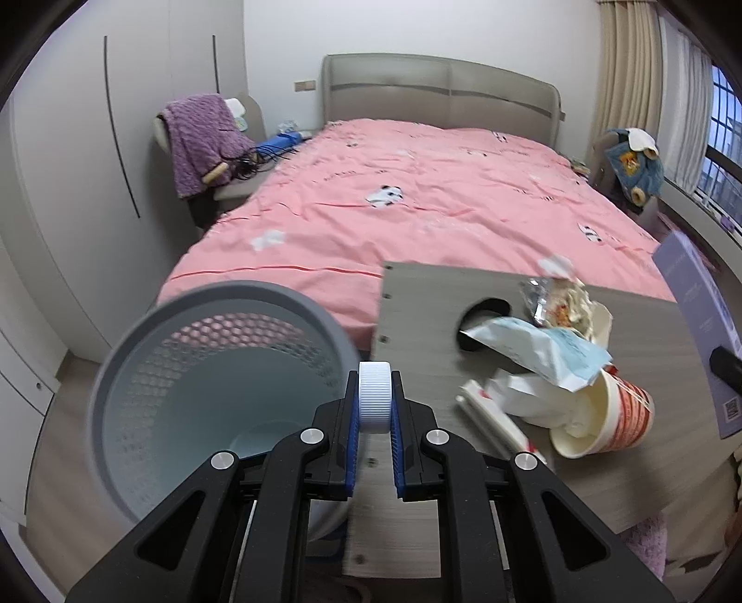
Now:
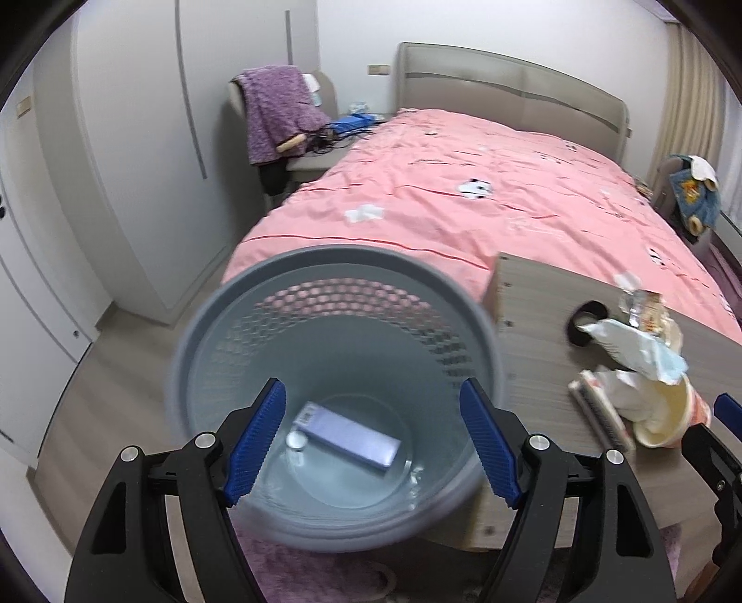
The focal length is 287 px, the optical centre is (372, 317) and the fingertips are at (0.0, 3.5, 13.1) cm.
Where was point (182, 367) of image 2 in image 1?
[94, 422]
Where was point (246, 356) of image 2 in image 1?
[157, 396]
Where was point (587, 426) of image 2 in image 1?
[484, 443]
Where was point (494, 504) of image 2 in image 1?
[362, 532]
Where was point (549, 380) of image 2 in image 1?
[429, 396]
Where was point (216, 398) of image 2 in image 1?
[133, 438]
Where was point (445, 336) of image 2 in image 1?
[322, 359]
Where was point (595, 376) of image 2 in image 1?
[484, 386]
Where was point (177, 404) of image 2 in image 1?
[94, 459]
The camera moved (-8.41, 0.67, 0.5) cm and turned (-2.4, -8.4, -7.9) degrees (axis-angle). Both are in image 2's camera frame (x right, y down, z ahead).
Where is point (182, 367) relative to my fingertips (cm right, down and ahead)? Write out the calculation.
Same point in image 1: (94, 422)
Lens distortion: too large to triangulate
Estimated depth: about 18.7 cm
Right of the camera: about -15.0 cm
Down from the camera: about 4.0 cm
From the fingertips = (right, down, depth) - fingertips = (-15.0, 4.0, 18.7) - (0.0, 3.5, 13.1) = (-15.0, 0.5, 5.6) cm
Between the fingers? no
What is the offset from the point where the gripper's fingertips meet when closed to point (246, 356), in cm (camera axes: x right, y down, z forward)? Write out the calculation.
Same point in image 1: (157, 396)
Lens distortion: too large to triangulate
Estimated depth: about 28.6 cm
Right of the camera: about -13.6 cm
Down from the camera: about 4.2 cm
From the fingertips = (right, down, depth) - fingertips = (-13.6, 4.2, 28.6) - (0.0, 3.5, 13.1) = (-13.6, 0.7, 15.5) cm
Between the fingers? no
